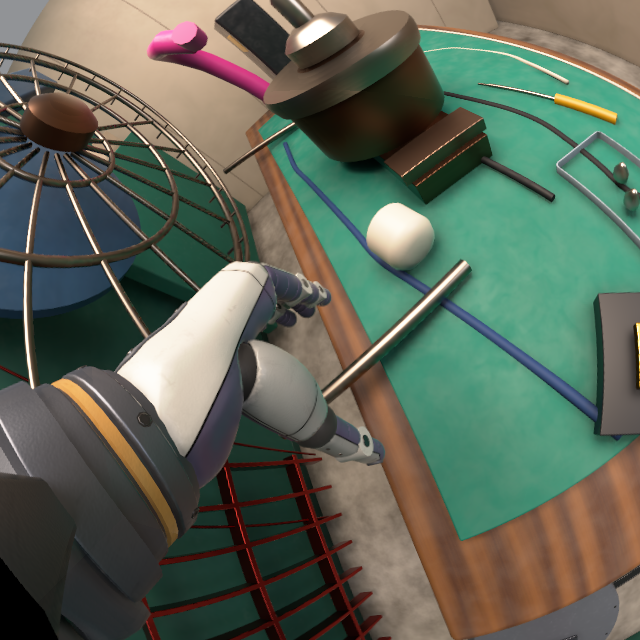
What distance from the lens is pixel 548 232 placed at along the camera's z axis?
306 millimetres

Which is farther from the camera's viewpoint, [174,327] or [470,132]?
[470,132]

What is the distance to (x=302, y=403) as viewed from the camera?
10.5 cm

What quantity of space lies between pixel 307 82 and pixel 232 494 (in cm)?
100.4

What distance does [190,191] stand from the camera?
158.2 cm

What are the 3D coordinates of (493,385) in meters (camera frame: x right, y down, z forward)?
(0.211, 0.080, 0.308)

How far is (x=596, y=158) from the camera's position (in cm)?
26.4

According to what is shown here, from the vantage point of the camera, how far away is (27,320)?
18.8cm

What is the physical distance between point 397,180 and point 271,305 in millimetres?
482

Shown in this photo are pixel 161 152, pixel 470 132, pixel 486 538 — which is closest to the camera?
pixel 486 538

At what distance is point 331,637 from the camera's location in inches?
25.53

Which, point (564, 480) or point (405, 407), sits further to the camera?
point (405, 407)

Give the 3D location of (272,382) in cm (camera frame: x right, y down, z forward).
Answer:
(-1.6, 2.1, 9.7)

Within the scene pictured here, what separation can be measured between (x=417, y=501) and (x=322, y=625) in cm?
83.0

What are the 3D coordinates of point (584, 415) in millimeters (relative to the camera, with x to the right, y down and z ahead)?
(301, 109, 224)

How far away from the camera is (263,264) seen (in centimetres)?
14.9

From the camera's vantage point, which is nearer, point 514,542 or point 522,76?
point 514,542

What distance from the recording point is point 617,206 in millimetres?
238

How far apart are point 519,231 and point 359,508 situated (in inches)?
45.47

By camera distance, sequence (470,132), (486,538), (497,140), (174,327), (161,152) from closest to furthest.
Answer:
(174,327) → (486,538) → (470,132) → (497,140) → (161,152)

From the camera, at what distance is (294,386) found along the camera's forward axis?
0.337ft

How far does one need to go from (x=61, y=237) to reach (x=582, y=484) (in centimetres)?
88.1

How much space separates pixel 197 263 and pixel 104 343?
0.575 m
